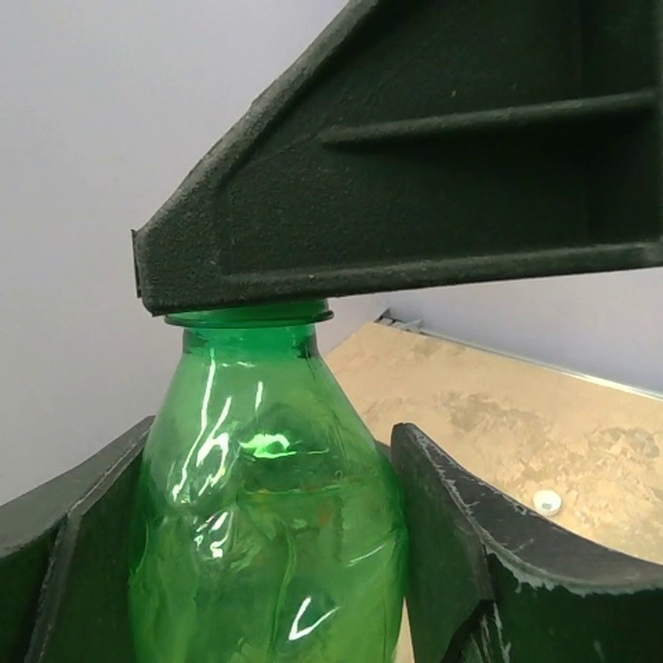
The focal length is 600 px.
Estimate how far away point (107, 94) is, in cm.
63.5
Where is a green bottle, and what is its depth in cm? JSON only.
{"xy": [271, 539], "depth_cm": 9.9}
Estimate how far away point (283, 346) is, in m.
0.109
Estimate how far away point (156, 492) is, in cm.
10.5
